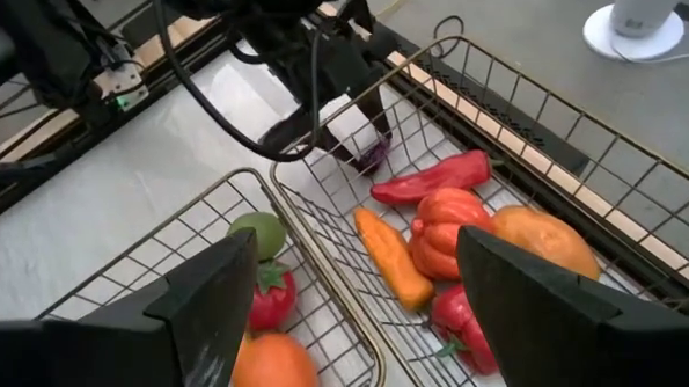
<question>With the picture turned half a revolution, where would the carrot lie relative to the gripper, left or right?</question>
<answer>left</answer>
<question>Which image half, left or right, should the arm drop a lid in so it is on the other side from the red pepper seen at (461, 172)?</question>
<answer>left</answer>
